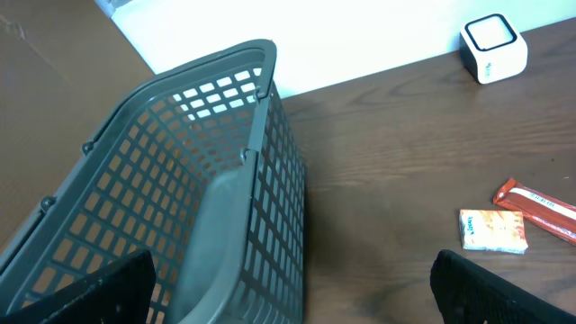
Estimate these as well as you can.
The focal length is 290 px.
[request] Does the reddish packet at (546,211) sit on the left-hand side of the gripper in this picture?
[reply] no
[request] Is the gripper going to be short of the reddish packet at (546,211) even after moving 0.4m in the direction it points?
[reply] no
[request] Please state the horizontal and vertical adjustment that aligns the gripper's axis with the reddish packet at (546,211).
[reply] right 0.340m, down 0.156m
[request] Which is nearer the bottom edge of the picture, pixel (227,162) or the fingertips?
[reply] the fingertips
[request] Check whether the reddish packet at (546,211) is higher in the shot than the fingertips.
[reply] yes
